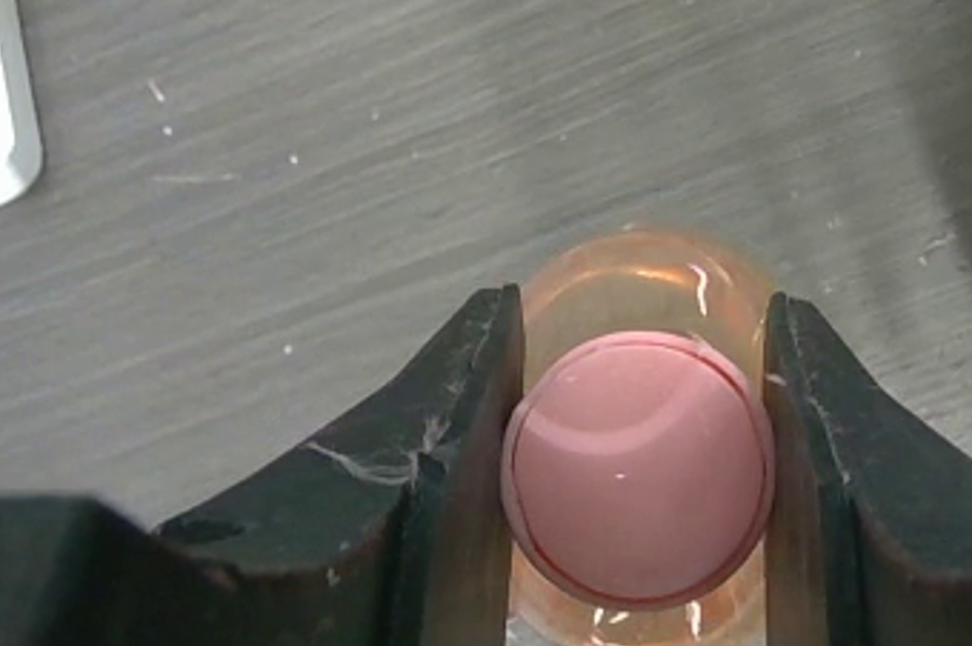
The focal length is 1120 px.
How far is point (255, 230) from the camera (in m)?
0.434
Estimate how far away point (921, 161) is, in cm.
40.0
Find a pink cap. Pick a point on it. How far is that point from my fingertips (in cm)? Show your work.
Where the fingertips would meet: pixel (632, 323), depth ≈ 14.9 cm
Pink cap: pixel (638, 450), depth ≈ 11.3 cm
Forward = object depth - fingertip depth = 11.3 - 14.9 = -3.6 cm
Right of the fingertips ≈ 0.1 cm
Down from the fingertips ≈ 0.9 cm
Straight-line distance = sqrt(forward^2 + right^2 + down^2) = sqrt((-3.6)^2 + 0.1^2 + 0.9^2) = 3.7 cm
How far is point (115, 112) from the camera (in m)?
0.449
